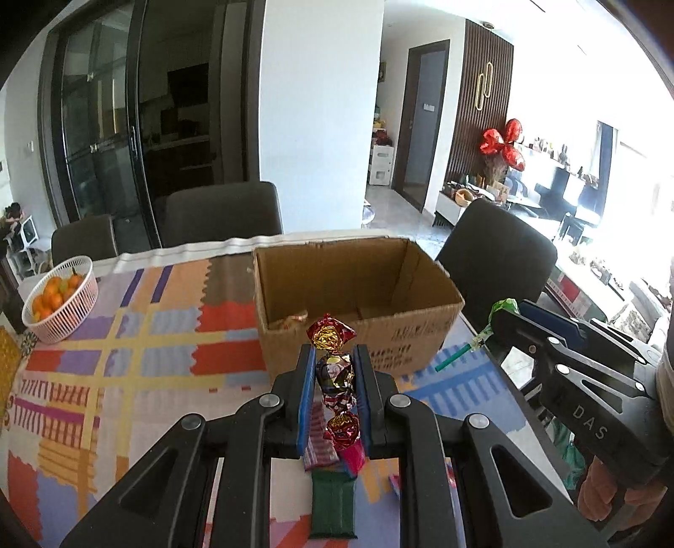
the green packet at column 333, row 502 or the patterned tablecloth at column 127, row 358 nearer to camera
green packet
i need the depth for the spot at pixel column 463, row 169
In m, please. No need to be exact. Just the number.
2.23
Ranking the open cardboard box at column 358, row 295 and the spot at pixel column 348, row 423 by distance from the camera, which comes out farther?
open cardboard box at column 358, row 295
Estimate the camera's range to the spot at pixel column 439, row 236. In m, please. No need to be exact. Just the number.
2.46
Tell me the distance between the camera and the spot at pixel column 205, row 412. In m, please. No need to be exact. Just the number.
0.30
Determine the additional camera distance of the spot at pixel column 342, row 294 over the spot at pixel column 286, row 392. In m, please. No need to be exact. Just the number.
0.33
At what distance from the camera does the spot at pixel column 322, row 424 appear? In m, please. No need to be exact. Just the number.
0.30
